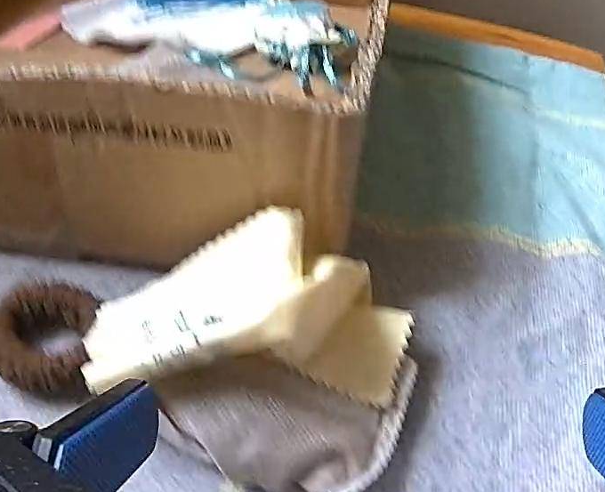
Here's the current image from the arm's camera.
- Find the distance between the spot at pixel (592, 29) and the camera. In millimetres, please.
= 1092
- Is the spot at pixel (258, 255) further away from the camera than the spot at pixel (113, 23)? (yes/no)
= No.
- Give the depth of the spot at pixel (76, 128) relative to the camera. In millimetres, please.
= 199
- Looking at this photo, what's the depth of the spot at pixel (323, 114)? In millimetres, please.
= 185
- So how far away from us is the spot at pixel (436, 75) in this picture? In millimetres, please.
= 365
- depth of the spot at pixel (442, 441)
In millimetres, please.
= 195
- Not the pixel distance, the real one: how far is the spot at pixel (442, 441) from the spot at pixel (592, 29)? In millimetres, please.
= 1119
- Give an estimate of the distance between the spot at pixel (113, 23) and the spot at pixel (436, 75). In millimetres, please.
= 183
